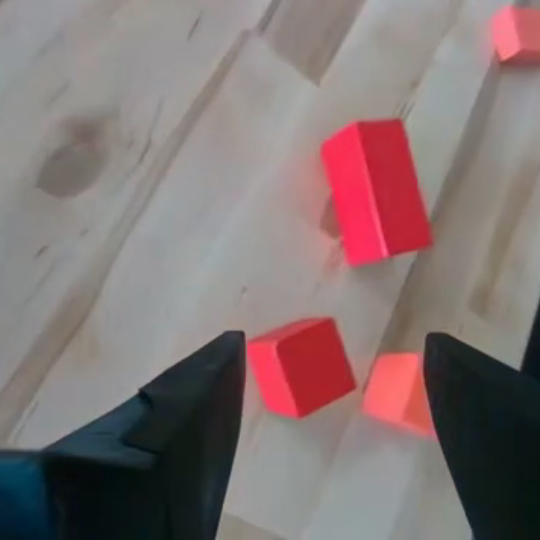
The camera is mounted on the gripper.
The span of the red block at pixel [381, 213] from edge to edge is four centimetres.
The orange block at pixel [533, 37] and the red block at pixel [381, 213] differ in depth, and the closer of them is the red block.
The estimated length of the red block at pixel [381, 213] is six centimetres.
